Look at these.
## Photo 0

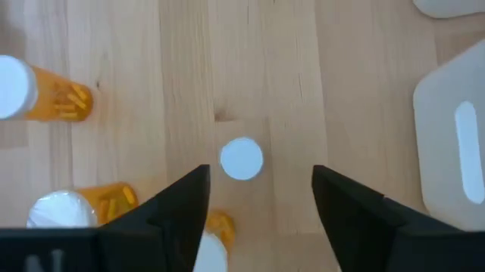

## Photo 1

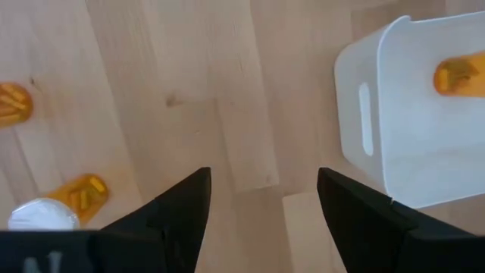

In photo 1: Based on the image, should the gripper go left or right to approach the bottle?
right
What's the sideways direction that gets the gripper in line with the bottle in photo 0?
left
